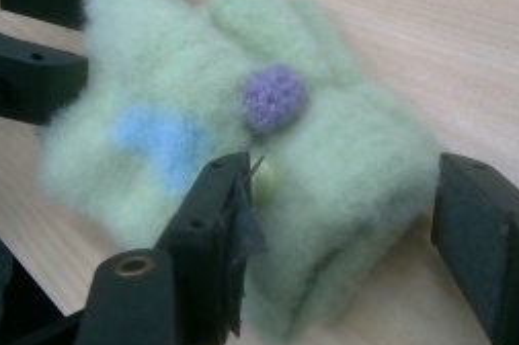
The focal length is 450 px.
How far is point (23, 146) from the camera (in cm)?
19.6
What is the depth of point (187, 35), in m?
0.103
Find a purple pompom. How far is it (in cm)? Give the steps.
Pixel: (271, 95)
Opposite edges: (244, 111), (301, 83)
Size in pixels = √((301 - 244)² + (111 - 83)²) = 64 px
Physical size ≈ 1.4 cm
Distance from the camera = focal length × physical size / size in pixels = 450 × 1.4 / 64 = 9.8 cm
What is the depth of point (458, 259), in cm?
8.6
